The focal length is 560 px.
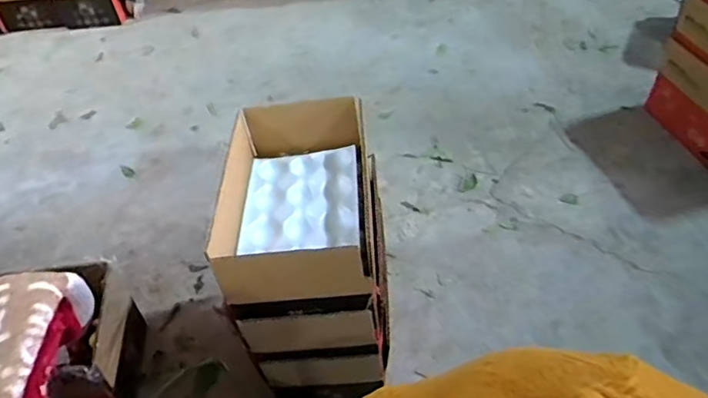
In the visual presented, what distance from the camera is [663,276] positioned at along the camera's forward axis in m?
1.097

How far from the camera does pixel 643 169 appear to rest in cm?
124.4

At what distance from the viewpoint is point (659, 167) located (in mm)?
1237

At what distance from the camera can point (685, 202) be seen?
118.3cm

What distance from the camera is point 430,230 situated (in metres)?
1.224

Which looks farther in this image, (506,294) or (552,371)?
(506,294)

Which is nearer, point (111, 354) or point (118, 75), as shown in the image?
point (111, 354)

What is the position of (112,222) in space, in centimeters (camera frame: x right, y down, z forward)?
(-57.3, 5.6, 133.0)

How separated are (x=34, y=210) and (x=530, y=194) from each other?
1.176m

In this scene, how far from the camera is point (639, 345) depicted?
1.026 metres

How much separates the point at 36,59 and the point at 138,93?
44.5cm

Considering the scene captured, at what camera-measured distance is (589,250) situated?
114.6cm

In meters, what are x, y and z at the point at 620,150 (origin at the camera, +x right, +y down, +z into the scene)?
(0.609, -0.112, 1.278)

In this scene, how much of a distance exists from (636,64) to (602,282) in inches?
26.26

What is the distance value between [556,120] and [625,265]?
1.445 ft

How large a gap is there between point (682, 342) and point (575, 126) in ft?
1.890

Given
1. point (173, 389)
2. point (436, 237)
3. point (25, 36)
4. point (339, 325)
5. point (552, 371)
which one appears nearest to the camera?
point (552, 371)

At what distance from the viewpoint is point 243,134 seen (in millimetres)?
878

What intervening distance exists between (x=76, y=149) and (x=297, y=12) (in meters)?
0.821

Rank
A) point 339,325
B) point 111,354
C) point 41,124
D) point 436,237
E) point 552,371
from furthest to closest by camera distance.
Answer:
point 41,124 > point 436,237 > point 111,354 > point 339,325 > point 552,371

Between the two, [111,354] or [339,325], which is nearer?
[339,325]

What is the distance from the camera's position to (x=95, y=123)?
5.167 ft

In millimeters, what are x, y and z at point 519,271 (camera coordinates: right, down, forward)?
(335, 147, 1133)
